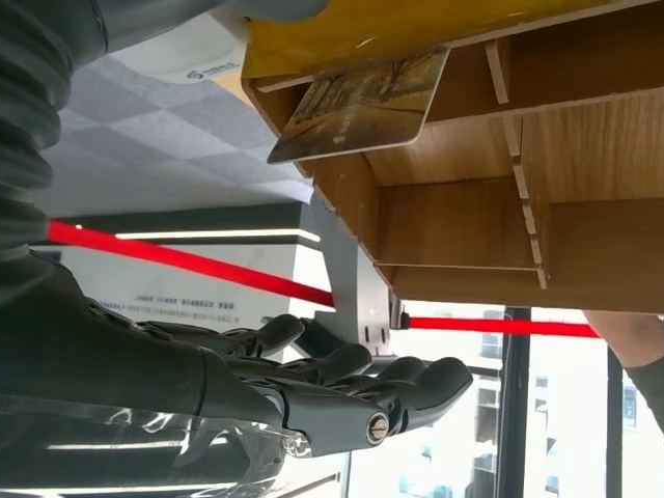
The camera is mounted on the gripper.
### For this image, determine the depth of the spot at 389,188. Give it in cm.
roughly 28.3 cm

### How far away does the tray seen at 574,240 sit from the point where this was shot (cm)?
roughly 23.9 cm

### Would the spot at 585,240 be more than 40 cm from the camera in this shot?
nope

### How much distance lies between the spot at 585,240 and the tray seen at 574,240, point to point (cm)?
roughly 0.6 cm

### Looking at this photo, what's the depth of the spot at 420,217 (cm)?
roughly 26.7 cm

